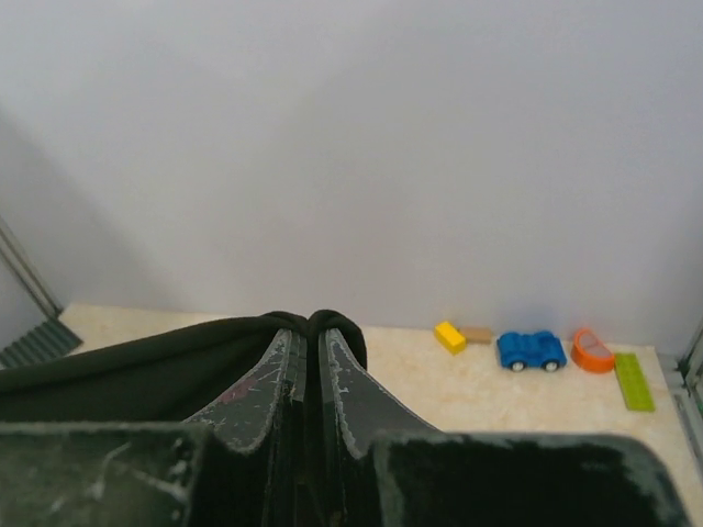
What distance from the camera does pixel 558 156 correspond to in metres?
0.589

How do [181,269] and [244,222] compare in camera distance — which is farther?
[181,269]

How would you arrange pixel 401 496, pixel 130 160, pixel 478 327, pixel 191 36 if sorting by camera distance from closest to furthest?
pixel 401 496 < pixel 191 36 < pixel 130 160 < pixel 478 327

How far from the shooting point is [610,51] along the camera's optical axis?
50.6cm

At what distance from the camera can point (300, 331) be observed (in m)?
0.132

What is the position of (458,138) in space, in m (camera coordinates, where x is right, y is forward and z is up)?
(0.132, 0.598, 0.155)

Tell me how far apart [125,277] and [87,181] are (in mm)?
215

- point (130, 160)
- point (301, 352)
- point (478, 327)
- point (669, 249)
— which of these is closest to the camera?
point (301, 352)

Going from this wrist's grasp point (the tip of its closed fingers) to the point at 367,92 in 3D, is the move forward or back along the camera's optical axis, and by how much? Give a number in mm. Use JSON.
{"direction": "forward", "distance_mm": 434}

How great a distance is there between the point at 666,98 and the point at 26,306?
113.7 centimetres

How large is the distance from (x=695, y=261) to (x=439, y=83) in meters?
0.416

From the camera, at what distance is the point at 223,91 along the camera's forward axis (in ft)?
2.017

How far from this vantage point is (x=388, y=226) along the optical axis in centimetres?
70.5

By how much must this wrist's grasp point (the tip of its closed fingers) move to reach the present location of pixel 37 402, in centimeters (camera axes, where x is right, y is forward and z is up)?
(-12.7, 5.4, -4.1)

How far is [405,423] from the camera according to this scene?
0.077m

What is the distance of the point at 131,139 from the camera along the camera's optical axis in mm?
691

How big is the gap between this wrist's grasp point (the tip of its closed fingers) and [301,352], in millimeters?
34

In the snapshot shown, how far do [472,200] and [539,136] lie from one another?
115 mm

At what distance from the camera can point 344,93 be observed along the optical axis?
1.932 feet

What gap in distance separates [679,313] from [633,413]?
0.533 feet

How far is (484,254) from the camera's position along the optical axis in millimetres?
703

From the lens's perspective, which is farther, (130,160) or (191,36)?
(130,160)

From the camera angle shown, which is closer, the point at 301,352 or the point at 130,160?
the point at 301,352

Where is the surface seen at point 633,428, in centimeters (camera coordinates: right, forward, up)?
(37.8, 65.3, -22.2)

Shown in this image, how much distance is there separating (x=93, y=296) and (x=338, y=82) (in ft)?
2.339

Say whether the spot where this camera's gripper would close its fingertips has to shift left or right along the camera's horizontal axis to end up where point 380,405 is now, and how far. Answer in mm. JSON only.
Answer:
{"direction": "right", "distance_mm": 18}

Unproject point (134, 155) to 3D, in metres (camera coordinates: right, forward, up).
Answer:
(-0.333, 0.708, 0.166)
